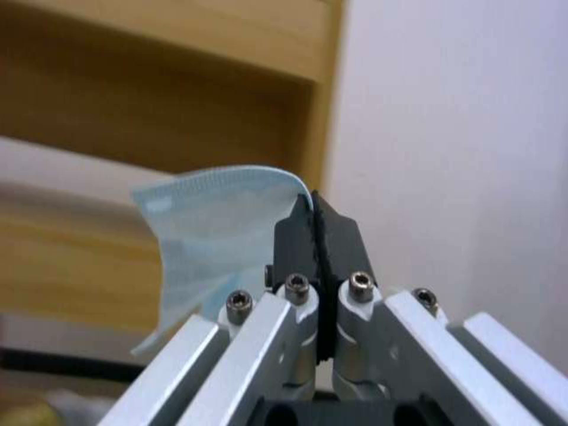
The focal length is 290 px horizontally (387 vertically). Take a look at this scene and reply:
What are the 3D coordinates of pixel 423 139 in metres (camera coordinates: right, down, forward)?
(0.535, -0.206, 1.103)

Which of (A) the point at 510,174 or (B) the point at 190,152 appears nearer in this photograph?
(B) the point at 190,152

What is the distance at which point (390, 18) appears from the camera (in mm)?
1080

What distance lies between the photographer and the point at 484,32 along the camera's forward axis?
111.3cm

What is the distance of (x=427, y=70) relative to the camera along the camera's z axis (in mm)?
1097

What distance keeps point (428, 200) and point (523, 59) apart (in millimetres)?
573

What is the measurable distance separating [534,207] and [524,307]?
0.31 meters

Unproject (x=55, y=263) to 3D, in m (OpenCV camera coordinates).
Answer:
(-0.297, 0.051, 0.370)

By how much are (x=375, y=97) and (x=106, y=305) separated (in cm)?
100.4

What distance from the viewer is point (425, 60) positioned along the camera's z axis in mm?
1095

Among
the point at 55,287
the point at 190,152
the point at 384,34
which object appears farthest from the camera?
the point at 384,34

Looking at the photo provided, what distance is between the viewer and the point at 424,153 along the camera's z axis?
3.627 feet

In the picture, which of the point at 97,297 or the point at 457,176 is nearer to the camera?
the point at 97,297

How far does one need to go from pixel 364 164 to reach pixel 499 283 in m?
0.67

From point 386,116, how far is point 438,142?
22.2 centimetres

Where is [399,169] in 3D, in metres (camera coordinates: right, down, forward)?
(0.439, -0.120, 1.100)

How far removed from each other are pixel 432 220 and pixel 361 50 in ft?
1.85

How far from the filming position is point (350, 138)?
108.2 cm

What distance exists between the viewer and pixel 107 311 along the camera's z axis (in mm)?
374

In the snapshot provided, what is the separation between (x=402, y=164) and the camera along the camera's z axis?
43.30 inches

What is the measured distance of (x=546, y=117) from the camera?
1142 mm

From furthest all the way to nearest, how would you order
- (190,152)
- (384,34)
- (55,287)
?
(384,34), (190,152), (55,287)
